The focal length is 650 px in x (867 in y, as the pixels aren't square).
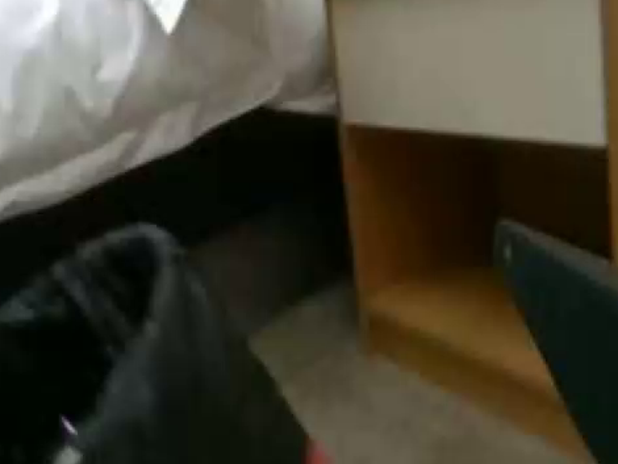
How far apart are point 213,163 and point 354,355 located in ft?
0.988

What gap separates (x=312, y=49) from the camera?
88.2 cm

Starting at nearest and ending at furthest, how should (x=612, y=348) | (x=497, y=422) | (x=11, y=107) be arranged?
1. (x=612, y=348)
2. (x=11, y=107)
3. (x=497, y=422)

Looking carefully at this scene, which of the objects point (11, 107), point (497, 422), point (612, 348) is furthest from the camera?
point (497, 422)

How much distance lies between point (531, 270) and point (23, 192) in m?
0.677

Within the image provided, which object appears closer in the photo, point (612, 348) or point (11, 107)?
point (612, 348)

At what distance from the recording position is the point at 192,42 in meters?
0.773

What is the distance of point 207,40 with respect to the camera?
78.2 cm

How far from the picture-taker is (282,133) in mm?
1033

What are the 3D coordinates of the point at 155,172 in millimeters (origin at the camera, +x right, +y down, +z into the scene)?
(-207, -60, 851)

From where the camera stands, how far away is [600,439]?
0.111 m

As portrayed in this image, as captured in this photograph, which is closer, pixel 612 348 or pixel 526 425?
pixel 612 348

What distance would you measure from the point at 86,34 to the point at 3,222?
0.632 ft

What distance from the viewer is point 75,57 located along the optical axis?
27.81 inches

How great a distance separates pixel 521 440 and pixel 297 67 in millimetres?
428

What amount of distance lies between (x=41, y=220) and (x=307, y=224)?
528 mm

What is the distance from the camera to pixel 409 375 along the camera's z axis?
94.5 centimetres

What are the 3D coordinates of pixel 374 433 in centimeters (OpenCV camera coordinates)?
(7.6, 18.9, 85.5)

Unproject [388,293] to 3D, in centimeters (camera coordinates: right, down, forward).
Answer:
(11.0, 6.7, 99.4)

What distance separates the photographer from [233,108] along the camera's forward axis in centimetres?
84.0

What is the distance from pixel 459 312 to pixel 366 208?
0.163 metres

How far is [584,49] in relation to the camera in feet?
2.064

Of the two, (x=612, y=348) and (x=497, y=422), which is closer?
(x=612, y=348)
